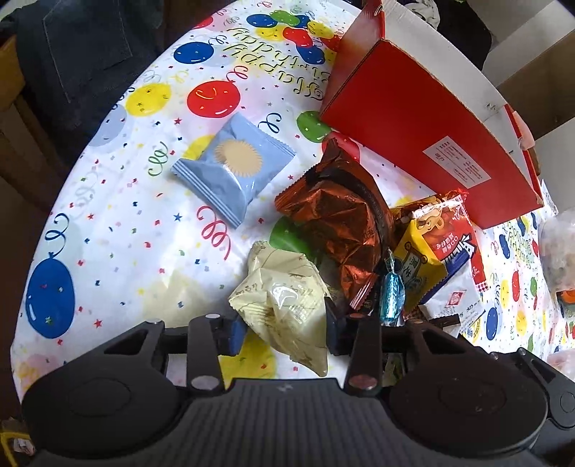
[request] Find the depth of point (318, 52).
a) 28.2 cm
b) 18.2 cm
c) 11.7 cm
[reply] a)
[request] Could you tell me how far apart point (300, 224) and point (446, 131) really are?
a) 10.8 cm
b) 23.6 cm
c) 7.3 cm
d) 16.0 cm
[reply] d)
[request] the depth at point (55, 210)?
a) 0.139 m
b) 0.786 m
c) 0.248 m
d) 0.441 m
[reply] a)
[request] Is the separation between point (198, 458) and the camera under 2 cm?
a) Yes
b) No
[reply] b)
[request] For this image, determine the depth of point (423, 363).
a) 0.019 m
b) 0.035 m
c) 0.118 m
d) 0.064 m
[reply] d)
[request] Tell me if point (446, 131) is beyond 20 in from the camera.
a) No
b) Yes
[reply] a)
